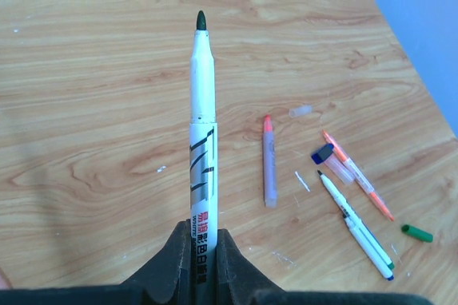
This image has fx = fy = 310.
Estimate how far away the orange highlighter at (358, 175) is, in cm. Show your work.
Physical span ≈ 13.5 cm
Edges: (323, 131), (393, 219)
Apparent span = √((393 − 323)² + (219 − 131)²) = 112 px
Distance = focal length × physical span ÷ apparent span = 310 × 13.5 ÷ 112 = 37.4 cm
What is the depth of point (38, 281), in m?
0.204
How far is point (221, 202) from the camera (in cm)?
28.3
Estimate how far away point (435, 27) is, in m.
0.543
